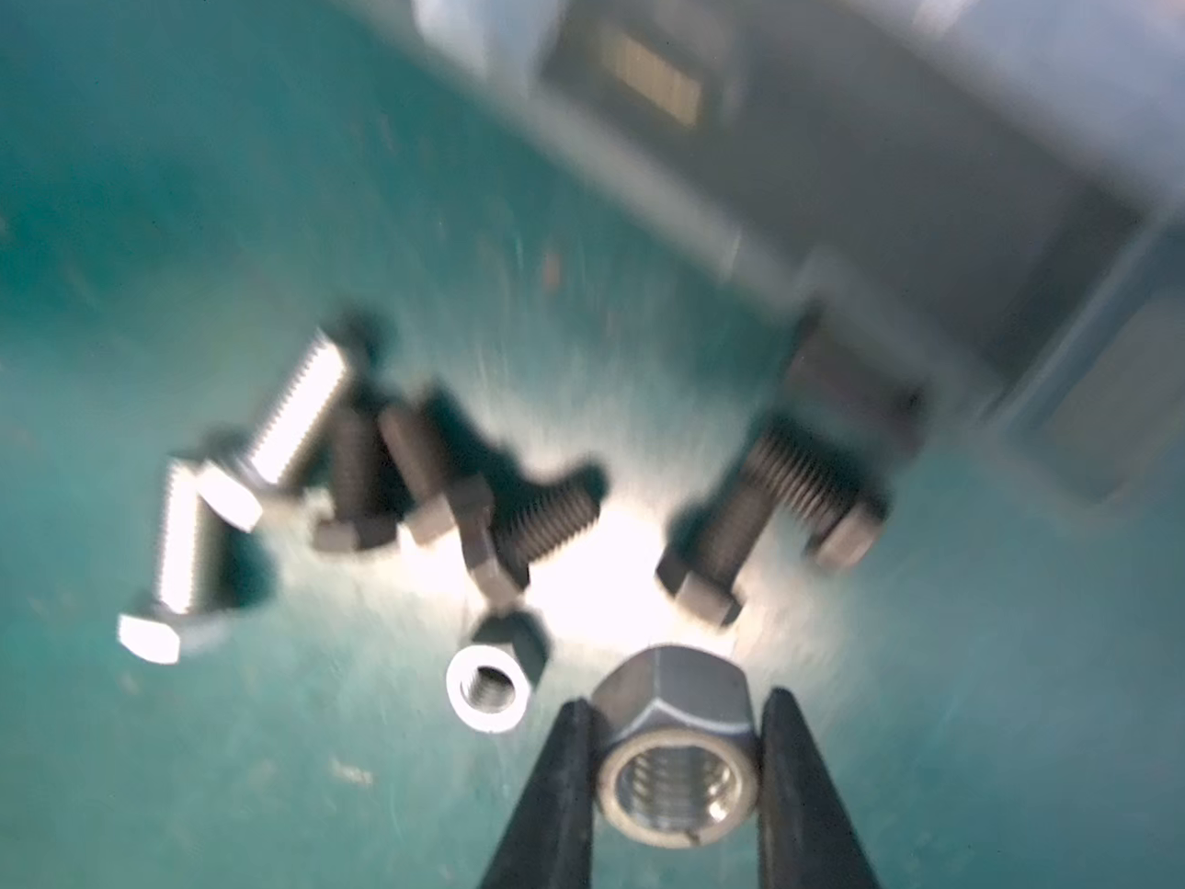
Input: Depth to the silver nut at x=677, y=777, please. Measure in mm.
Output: 91
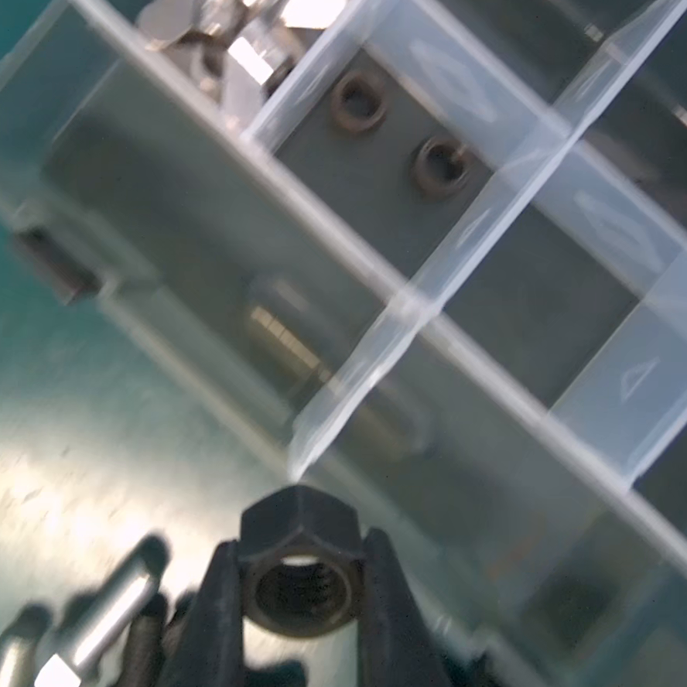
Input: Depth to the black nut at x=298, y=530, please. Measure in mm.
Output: 81
